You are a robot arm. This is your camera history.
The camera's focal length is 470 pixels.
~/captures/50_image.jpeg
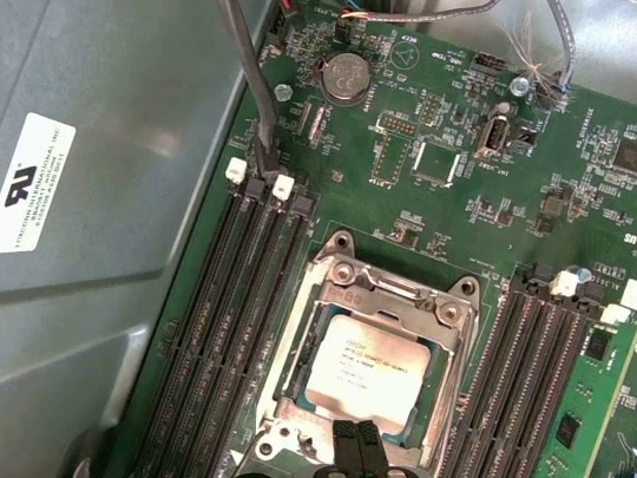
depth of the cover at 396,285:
19.3 centimetres.
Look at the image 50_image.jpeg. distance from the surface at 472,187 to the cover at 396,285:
5.2 centimetres.
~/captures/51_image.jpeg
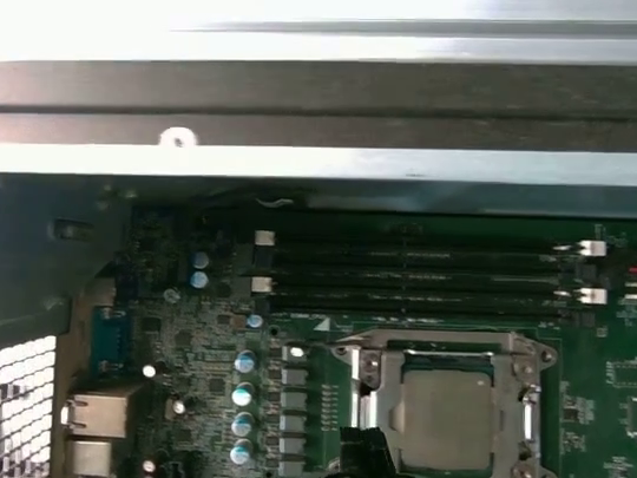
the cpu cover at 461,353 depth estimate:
21.5 centimetres.
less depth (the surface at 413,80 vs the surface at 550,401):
The surface at 413,80.
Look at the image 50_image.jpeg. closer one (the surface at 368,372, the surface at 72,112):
The surface at 72,112.
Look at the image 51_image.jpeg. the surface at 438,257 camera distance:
21.9 centimetres.
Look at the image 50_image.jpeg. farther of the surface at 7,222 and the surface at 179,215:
The surface at 179,215.
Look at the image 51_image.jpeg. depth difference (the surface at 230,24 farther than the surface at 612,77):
17.6 centimetres.
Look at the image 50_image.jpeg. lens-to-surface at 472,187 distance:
19.8 centimetres.
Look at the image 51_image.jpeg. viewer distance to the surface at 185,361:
22.1 centimetres.
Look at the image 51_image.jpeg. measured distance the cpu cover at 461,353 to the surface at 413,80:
17.0 centimetres.
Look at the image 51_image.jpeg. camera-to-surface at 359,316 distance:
22.0 centimetres.
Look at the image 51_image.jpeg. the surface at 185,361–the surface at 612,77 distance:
20.2 centimetres.
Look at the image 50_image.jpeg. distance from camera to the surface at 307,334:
19.8 centimetres.
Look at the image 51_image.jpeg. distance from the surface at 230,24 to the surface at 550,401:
24.7 centimetres.
